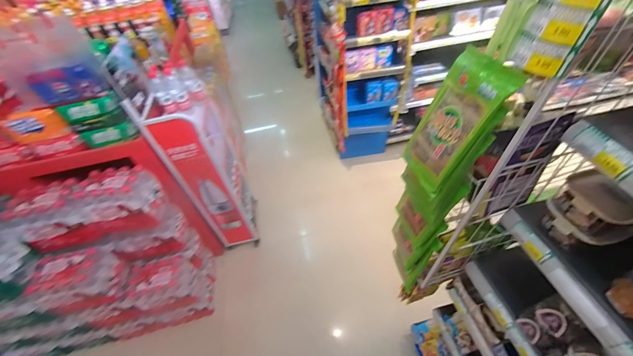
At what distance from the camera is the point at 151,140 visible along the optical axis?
1.106m

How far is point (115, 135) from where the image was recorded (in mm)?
1052

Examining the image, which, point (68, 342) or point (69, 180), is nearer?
point (69, 180)

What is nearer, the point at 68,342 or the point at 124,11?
the point at 68,342

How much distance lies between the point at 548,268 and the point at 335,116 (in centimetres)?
148.5

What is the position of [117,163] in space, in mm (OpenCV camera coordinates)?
(-810, -58, 1096)

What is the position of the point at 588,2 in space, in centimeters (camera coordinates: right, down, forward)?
(31.0, -20.0, 30.7)

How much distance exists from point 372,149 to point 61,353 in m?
2.152

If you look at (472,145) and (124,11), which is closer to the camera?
(472,145)

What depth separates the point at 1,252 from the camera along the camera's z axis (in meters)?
0.962

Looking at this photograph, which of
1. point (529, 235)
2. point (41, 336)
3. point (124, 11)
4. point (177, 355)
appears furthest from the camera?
point (124, 11)

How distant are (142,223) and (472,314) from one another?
1317 millimetres

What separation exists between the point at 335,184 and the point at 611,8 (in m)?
1.865

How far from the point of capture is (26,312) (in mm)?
1038

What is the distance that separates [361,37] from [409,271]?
119.3 centimetres

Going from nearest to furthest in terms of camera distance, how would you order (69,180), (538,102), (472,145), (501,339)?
(538,102), (472,145), (501,339), (69,180)

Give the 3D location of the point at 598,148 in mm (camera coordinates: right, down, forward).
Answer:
(431, -45, 412)

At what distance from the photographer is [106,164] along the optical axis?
1.090m

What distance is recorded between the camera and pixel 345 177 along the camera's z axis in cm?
210.1

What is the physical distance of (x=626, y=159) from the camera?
384mm

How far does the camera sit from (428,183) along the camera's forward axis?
1.745 feet

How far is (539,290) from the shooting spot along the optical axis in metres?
0.643

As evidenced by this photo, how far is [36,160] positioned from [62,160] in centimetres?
7.7
